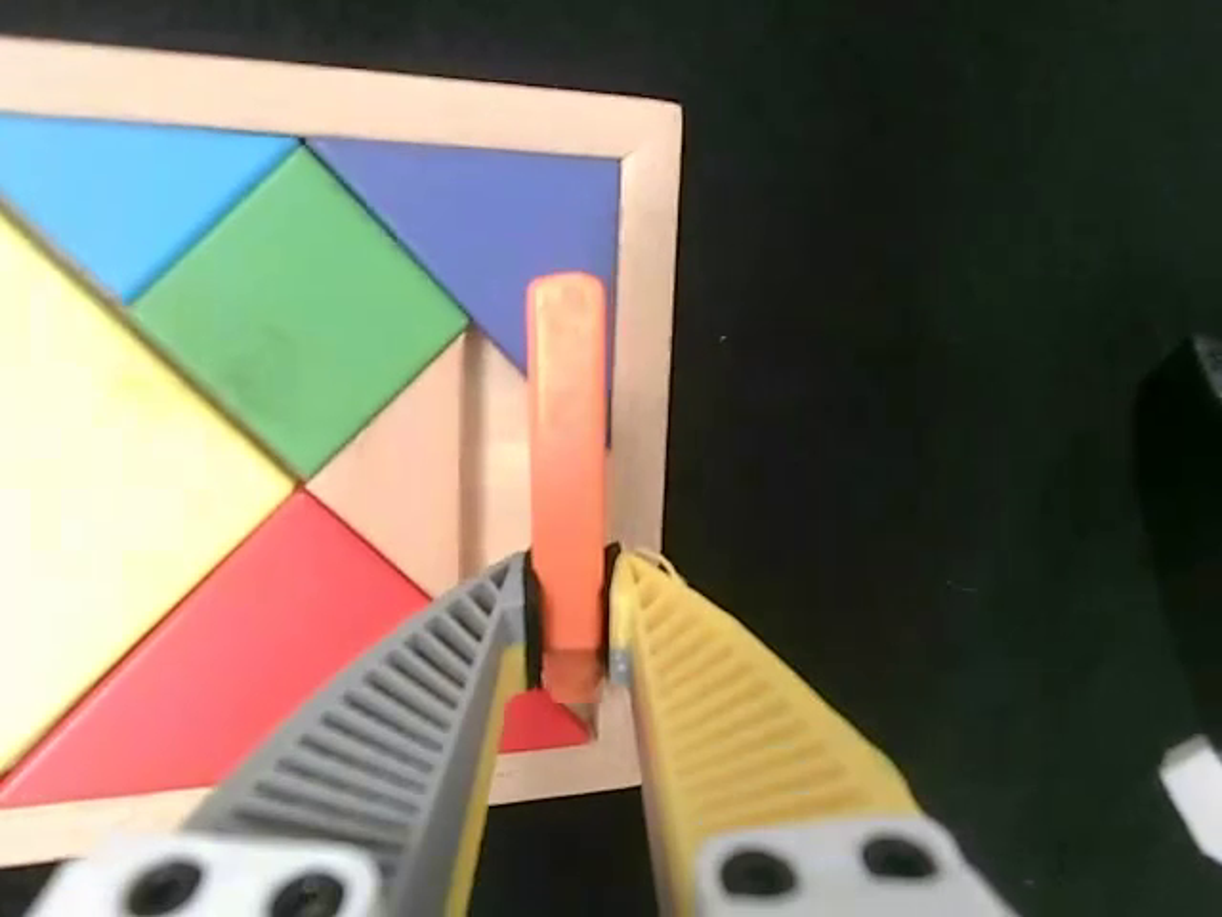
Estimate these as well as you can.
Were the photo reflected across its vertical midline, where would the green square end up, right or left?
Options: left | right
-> right
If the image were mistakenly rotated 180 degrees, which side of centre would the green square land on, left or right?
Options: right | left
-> right
